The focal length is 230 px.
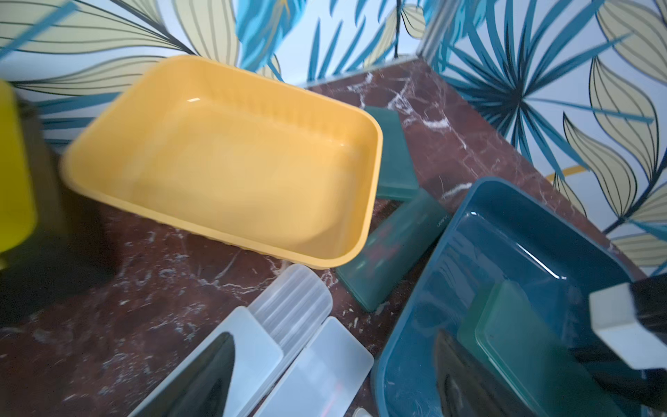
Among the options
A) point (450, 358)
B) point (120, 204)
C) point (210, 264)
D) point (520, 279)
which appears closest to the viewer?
point (450, 358)

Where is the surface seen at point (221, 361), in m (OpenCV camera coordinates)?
(-0.040, 0.052, 0.083)

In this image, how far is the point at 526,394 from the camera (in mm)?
169

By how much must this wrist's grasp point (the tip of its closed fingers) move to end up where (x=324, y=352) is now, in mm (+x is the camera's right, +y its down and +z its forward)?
(-10, 102, 166)

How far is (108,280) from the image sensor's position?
27.3 cm

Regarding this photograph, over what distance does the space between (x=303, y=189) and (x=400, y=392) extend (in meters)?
0.276

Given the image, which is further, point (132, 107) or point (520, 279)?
point (520, 279)

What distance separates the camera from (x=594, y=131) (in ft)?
1.471

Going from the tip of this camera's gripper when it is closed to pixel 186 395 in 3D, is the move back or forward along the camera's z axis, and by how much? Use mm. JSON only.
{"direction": "back", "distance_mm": 30}

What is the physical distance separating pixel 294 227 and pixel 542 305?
0.388 meters

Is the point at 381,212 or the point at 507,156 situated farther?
the point at 507,156

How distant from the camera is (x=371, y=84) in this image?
0.528 meters

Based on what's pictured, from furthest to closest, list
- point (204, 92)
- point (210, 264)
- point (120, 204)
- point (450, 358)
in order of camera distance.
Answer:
point (204, 92), point (210, 264), point (120, 204), point (450, 358)

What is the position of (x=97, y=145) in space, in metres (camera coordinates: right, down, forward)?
(-0.282, -0.069, 0.279)

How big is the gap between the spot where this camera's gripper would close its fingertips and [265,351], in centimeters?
17.3

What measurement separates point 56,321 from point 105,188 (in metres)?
0.142

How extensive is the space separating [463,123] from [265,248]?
0.505m

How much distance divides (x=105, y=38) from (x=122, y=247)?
9.95 inches

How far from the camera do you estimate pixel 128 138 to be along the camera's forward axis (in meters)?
0.320

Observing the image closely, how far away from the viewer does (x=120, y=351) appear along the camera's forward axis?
0.809 feet

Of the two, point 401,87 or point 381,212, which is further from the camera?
point 401,87

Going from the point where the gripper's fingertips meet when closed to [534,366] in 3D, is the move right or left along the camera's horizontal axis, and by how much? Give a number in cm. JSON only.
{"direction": "right", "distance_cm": 15.5}

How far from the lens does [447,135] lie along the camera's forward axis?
1.622 feet

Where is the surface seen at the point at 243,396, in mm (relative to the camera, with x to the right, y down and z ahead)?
(-83, 163, 215)

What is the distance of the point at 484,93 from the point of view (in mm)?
583

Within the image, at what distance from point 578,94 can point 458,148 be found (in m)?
0.233

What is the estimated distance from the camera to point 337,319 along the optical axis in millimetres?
273
